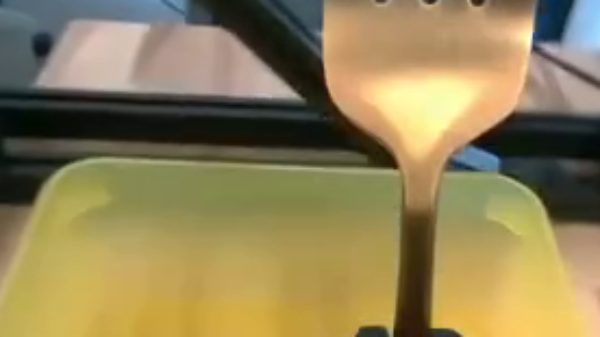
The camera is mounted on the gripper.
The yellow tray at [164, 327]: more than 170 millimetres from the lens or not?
yes
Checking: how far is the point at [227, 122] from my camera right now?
about 387 millimetres
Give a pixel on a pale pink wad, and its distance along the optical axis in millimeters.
can't see any pale pink wad
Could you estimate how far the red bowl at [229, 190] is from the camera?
not in this picture
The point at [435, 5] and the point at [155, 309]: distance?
about 228 millimetres
